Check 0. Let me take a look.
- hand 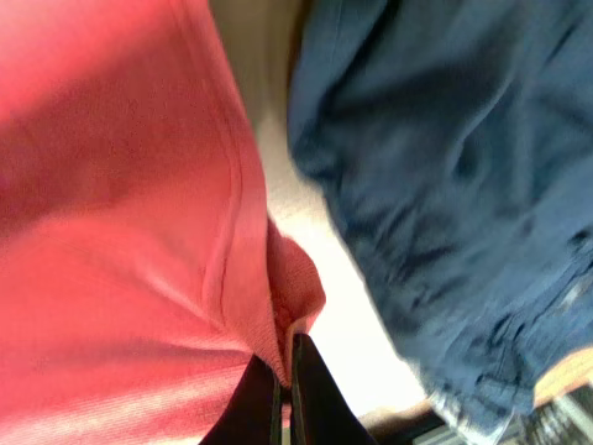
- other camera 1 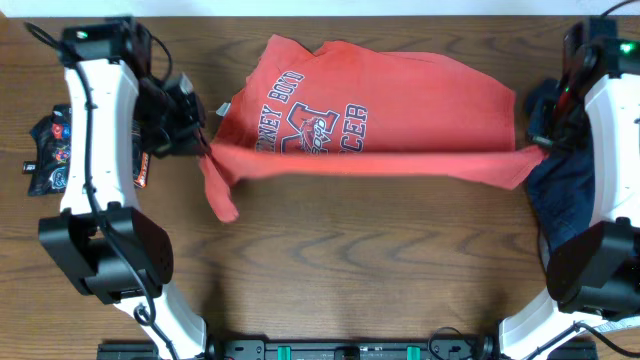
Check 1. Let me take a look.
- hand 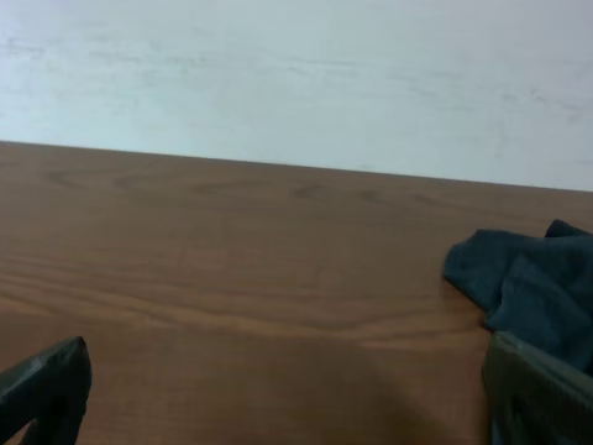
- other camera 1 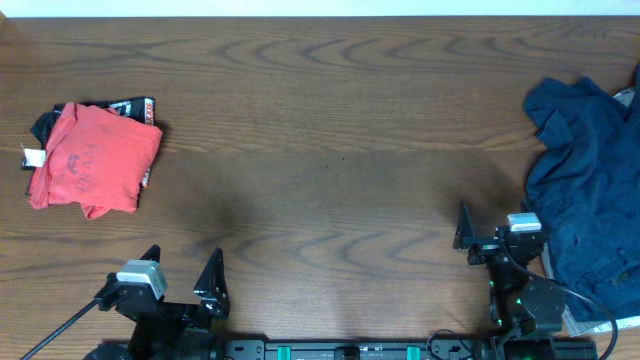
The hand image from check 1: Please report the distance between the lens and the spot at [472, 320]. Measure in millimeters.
353
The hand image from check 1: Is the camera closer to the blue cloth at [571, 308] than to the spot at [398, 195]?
yes
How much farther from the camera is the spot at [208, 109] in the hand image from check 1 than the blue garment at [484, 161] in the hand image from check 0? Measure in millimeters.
355
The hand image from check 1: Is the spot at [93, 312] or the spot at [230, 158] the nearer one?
spot at [93, 312]
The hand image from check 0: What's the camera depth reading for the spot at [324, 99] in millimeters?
217
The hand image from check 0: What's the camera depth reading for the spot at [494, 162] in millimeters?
208
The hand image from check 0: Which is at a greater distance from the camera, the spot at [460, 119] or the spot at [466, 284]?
spot at [466, 284]
